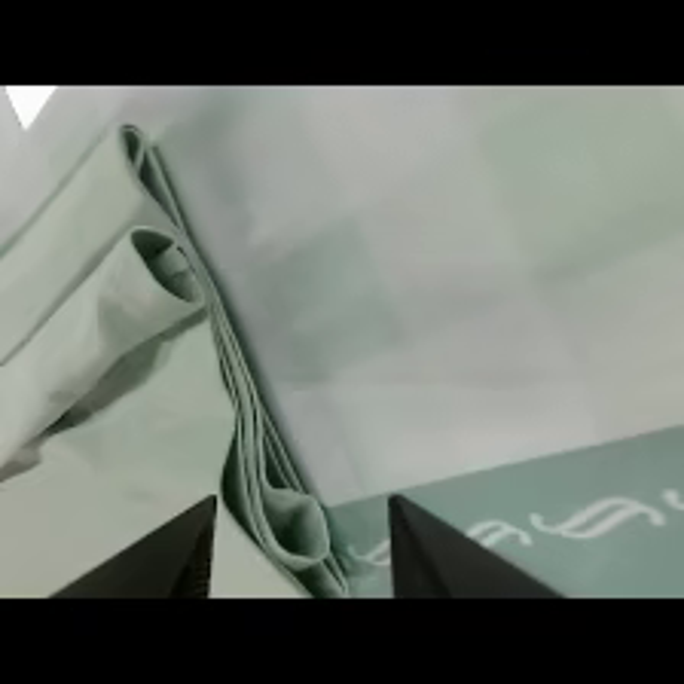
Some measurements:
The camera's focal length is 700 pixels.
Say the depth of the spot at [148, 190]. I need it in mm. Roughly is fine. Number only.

256

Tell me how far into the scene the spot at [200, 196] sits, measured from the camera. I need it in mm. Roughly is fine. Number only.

244

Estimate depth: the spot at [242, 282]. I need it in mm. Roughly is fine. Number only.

246

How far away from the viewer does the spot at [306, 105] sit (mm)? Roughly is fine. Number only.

205

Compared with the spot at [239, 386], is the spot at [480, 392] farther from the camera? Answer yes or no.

no

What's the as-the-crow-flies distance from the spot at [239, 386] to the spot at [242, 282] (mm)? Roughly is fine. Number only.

38

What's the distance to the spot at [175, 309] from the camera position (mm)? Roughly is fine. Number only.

253

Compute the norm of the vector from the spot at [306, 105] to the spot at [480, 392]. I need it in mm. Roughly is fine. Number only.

98

